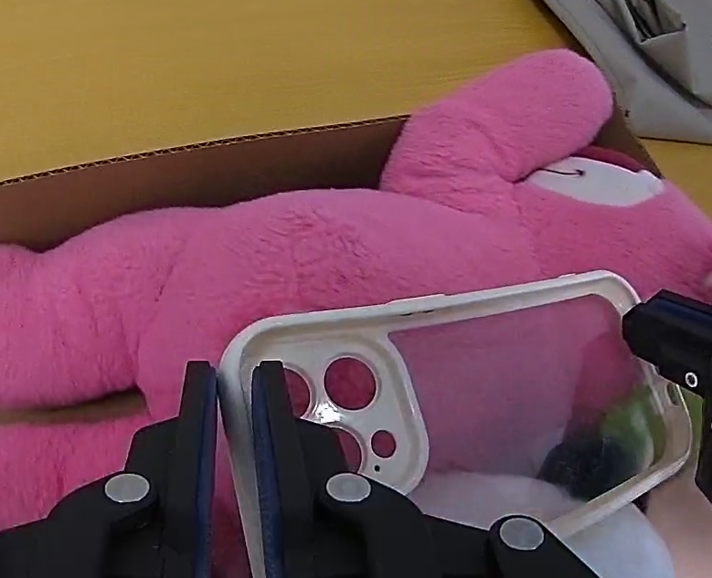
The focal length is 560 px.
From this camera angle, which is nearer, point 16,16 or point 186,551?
point 186,551

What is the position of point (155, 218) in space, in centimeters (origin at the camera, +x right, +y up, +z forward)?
(-7.9, 2.7, 21.2)

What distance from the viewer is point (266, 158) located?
0.243m

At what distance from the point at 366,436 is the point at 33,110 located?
33.7 centimetres

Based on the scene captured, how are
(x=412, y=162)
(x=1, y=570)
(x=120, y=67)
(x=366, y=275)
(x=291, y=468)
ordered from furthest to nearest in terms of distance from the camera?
(x=120, y=67), (x=412, y=162), (x=366, y=275), (x=291, y=468), (x=1, y=570)

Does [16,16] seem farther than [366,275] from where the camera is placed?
Yes

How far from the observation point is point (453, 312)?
16.5cm

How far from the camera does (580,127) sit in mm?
264

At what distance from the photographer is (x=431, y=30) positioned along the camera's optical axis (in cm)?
46.8

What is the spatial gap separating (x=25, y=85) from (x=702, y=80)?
0.610 metres

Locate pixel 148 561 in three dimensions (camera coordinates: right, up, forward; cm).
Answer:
(-2.6, -3.9, 6.8)

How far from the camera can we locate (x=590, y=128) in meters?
0.268

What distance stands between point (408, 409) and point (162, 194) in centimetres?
15.1

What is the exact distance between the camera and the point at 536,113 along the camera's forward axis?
0.843ft

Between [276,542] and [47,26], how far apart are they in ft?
1.472

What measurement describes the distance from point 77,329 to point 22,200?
0.199 feet

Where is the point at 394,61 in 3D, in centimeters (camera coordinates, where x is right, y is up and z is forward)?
(3.7, 18.2, 43.5)

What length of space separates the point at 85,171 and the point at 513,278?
178 millimetres

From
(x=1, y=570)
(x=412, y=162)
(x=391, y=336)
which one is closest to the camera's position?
(x=1, y=570)

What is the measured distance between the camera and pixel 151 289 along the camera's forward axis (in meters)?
0.199

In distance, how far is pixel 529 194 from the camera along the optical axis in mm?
240

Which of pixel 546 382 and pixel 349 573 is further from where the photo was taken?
pixel 546 382

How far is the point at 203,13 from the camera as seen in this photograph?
41.3 cm
